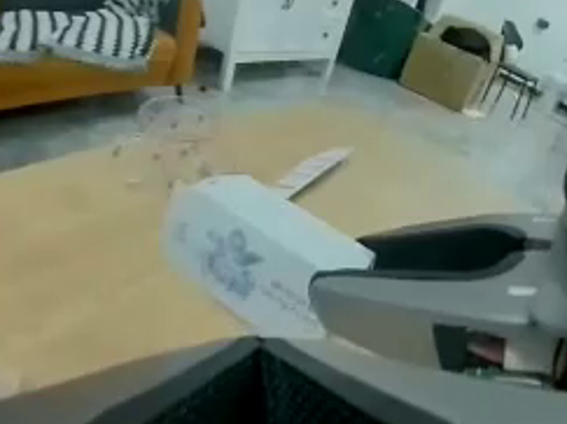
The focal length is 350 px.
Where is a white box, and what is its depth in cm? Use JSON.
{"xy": [255, 250], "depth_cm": 18.0}
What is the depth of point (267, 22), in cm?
183.8
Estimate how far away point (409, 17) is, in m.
2.509
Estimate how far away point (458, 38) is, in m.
2.493
